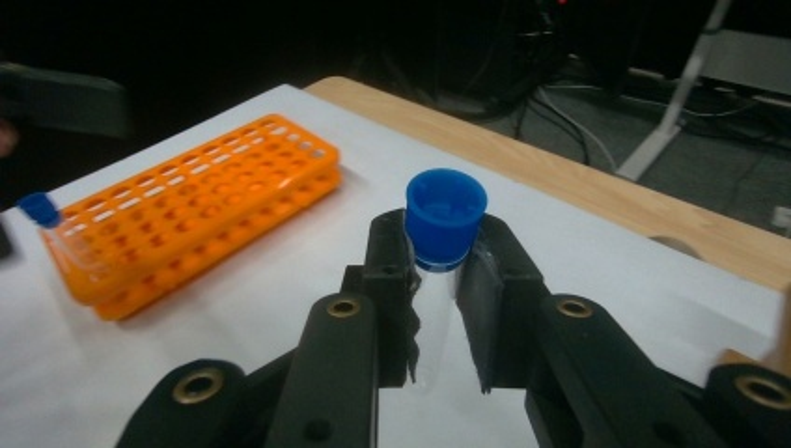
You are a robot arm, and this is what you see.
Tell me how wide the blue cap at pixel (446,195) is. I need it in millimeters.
The blue cap at pixel (446,195): about 13 millimeters.
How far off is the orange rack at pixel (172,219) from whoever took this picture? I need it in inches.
That's 13.3 inches.
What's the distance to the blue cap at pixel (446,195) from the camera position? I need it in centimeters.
7.6 centimeters.
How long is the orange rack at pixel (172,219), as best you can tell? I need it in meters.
Looks like 0.241 meters.
